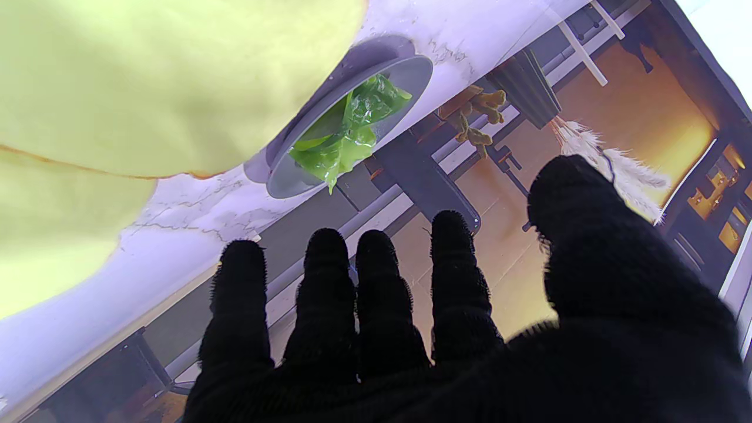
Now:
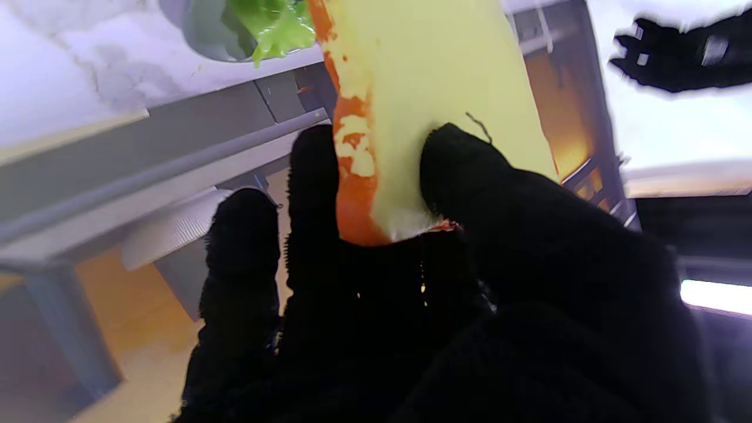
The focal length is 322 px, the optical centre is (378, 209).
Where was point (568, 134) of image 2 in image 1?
[677, 115]
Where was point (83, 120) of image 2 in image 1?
[216, 260]
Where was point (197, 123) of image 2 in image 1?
[295, 232]
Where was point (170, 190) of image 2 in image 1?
[286, 296]
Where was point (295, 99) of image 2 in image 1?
[370, 185]
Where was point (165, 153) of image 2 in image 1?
[276, 265]
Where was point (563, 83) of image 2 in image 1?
[650, 66]
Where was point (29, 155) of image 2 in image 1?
[185, 294]
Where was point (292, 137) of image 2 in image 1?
[375, 219]
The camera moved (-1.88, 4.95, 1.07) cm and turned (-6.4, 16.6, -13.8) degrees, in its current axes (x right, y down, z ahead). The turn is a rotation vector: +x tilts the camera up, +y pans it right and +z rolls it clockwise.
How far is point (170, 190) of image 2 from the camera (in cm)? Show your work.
Same point in image 1: (286, 296)
Lens distortion: small
Corrected for the turn = (286, 296) rotated by (6.4, -16.6, 13.8) degrees = (160, 229)
Shift in y = 229 - 190 = 39 px
Pixels from centre = 229 - 209 = 20 px
Depth = (focal length * move down - pixels from centre * move ahead) / shift = (322 * 4.95 - 20 * 1.07) / 39 = (1593.9 - 21.4) / 39 = 1572.5 / 39 = 40.3 cm
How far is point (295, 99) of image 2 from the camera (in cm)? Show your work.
Same point in image 1: (370, 185)
Lens distortion: small
Corrected for the turn = (370, 185) rotated by (6.4, -16.6, 13.8) degrees = (284, 133)
Shift in y = 133 - 99 = 34 px
Pixels from centre = 133 - 209 = -76 px
Depth = (focal length * move down - pixels from centre * move ahead) / shift = (322 * 4.95 - (-76) * 1.07) / 34 = (1593.9 - (-81.32)) / 34 = 1675.22 / 34 = 49.3 cm
